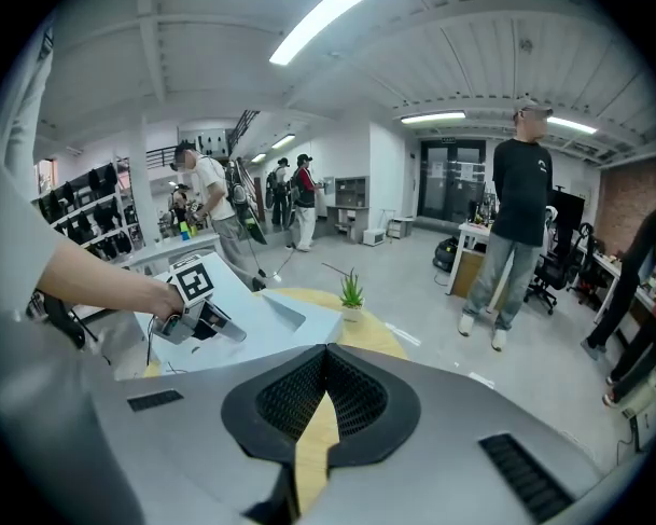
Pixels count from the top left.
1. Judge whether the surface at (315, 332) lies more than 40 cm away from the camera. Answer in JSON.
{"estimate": false}
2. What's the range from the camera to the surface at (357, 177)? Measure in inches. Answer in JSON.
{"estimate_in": 118}
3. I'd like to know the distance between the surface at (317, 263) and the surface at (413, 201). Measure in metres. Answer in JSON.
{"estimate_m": 3.78}
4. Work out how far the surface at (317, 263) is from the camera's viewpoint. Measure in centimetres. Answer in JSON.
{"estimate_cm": 248}
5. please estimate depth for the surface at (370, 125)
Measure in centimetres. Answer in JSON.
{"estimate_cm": 248}
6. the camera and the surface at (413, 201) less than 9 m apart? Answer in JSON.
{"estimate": true}
